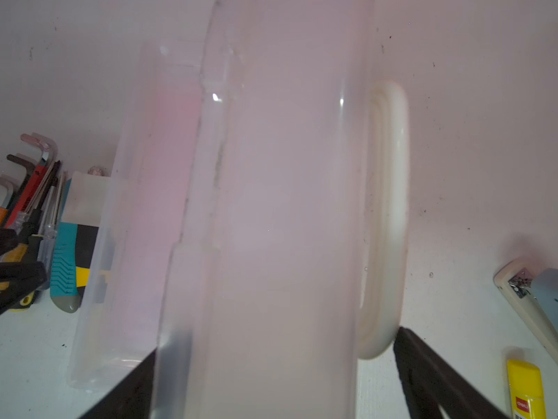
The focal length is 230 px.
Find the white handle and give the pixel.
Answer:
(387, 217)

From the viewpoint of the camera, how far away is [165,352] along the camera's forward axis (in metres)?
0.082

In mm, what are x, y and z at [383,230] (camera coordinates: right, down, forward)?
(41, 8, 91)

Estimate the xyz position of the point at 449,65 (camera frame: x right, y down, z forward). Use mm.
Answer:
(241, -190, 320)

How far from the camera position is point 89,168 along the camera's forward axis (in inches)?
13.05

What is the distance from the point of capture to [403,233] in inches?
3.52

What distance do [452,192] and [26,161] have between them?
1.880 feet

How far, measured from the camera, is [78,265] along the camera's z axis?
0.295 meters

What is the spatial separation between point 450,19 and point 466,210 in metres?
0.266

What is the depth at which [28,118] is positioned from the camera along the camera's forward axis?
0.353 metres

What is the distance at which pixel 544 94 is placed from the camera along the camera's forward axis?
0.303 m

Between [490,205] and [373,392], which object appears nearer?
[373,392]

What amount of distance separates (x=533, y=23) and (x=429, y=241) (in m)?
0.339

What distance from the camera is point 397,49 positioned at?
33.0cm

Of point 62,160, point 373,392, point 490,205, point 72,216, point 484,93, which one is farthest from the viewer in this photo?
point 62,160

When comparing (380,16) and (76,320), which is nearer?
(76,320)

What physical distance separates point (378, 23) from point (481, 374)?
445mm

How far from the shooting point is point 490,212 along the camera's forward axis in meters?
0.283
